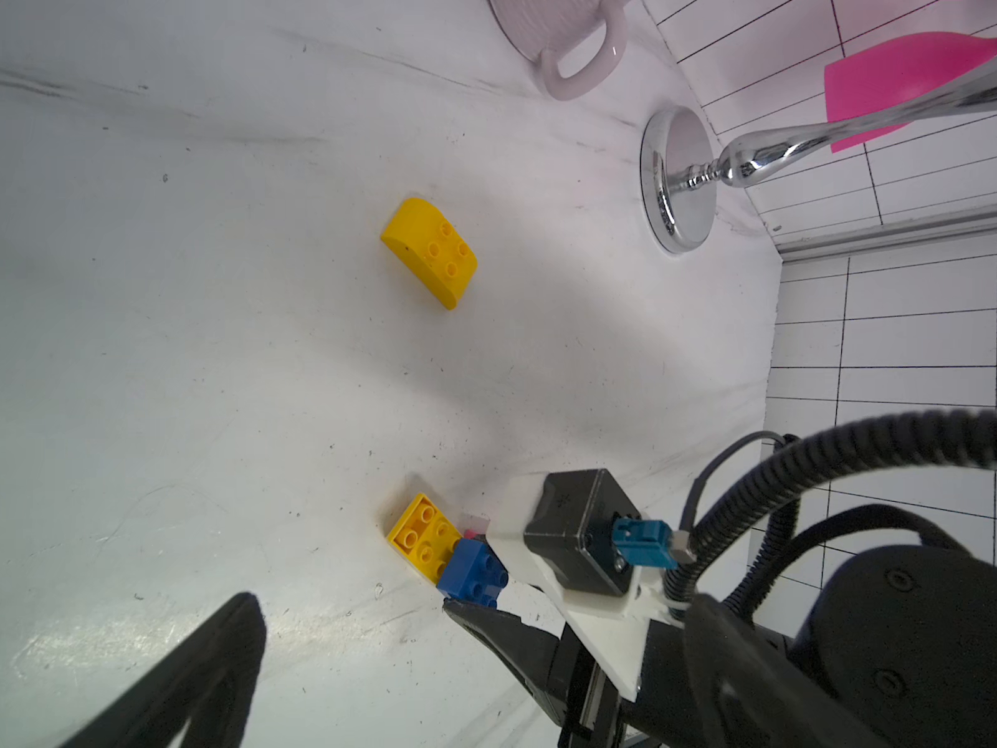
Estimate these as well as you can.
The end effector points straight at the loose yellow brick at 429,253 after shifting twenty-one millimetres left and thirty-six millimetres up.
The photo places the loose yellow brick at 429,253 at a depth of two hundred fifty-two millimetres.
Along the gripper's pointing direction, the blue brick at 470,574 lies ahead of the fingertips by one hundred nine millimetres.
Seen from the wrist camera, the blue brick at 470,574 is offset from the fingertips by three millimetres right.
